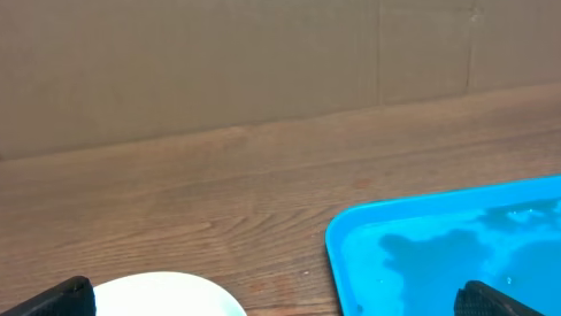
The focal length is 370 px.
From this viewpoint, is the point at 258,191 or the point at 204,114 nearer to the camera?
the point at 258,191

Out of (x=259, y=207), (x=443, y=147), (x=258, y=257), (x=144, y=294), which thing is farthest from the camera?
(x=443, y=147)

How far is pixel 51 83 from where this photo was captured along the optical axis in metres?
0.58

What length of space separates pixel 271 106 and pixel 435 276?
393 mm

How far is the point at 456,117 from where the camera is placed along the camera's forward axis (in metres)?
0.54

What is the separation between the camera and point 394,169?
444 mm

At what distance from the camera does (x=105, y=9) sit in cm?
54.0

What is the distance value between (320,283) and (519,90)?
499 millimetres

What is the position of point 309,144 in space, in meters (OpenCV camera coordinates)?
(0.041, -0.019, 0.530)

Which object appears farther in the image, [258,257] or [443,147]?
[443,147]

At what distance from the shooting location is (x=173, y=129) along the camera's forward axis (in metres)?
0.63

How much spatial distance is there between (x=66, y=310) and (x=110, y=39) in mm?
561

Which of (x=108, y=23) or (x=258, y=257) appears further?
(x=108, y=23)

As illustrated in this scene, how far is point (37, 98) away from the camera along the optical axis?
59.4cm

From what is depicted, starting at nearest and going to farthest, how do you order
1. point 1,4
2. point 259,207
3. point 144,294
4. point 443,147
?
point 144,294 < point 259,207 < point 443,147 < point 1,4

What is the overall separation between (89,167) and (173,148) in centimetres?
12.8

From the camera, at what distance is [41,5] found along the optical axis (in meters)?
0.53

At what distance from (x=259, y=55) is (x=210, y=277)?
0.36 m

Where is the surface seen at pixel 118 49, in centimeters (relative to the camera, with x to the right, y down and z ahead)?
(-24.6, -16.4, 56.6)

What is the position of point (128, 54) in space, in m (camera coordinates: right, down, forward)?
(-0.233, -0.158, 0.570)

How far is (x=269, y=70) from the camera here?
59.0 cm

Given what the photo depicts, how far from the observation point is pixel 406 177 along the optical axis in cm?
42.7

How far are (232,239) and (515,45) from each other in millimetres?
535
